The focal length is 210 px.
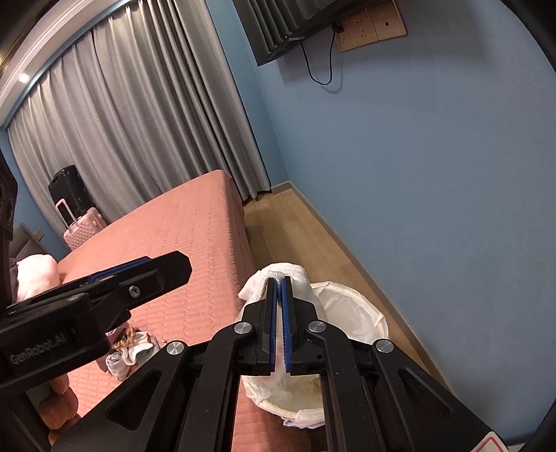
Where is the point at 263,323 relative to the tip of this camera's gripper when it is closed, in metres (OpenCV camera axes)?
(-0.008, 0.002, -0.043)

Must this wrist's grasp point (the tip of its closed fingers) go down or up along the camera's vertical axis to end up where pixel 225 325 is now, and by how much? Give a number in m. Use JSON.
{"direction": "down", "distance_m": 0.142}

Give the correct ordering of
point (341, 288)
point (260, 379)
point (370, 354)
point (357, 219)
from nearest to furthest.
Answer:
point (370, 354) < point (260, 379) < point (341, 288) < point (357, 219)

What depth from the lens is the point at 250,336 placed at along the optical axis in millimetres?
76

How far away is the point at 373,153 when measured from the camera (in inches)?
20.83

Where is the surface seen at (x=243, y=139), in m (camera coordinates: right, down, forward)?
(-0.281, -0.730, 1.556)

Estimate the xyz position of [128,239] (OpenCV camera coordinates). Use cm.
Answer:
(-72.2, 2.7, 84.9)

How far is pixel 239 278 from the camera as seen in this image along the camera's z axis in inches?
20.13

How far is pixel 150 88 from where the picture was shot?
42.55 inches

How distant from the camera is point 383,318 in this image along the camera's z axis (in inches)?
11.29

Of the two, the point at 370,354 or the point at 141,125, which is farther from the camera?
the point at 141,125

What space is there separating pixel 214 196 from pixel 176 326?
2.042ft

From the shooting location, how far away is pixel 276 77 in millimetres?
922

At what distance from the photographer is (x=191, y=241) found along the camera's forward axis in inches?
25.78

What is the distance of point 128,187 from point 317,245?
4.994 feet

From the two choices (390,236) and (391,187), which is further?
(390,236)

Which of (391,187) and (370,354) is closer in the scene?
(370,354)

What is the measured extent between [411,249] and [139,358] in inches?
29.08

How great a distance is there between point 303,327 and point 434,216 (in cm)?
46.8

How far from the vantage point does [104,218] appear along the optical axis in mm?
1492

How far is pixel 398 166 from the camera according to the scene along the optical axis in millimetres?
453

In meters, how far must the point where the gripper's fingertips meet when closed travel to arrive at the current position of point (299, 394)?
0.25

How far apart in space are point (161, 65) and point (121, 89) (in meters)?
0.37

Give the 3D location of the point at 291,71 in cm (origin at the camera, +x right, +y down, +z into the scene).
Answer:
(5.3, -69.3, 73.0)

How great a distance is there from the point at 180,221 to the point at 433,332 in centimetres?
100.3

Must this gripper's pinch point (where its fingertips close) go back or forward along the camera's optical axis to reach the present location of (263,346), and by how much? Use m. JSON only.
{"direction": "back", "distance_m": 0.055}

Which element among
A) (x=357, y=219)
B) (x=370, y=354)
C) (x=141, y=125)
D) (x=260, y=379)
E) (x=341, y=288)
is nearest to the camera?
(x=370, y=354)
